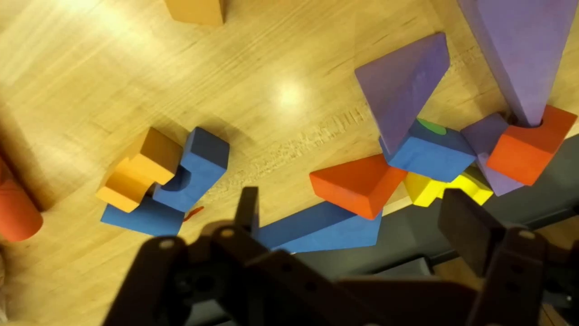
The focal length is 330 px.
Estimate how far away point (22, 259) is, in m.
0.43
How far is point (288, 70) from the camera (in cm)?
27.8
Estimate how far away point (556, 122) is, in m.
0.28
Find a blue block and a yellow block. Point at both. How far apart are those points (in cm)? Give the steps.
Blue block: at (201, 169), depth ≈ 29.5 cm
Yellow block: at (145, 165), depth ≈ 28.8 cm
Difference in the image plane ≈ 4.7 cm
Depth difference = 29.5 - 28.8 = 0.7 cm
Straight-line distance = √(difference in the image plane² + depth difference²) = √(4.7² + 0.7²) = 4.8 cm
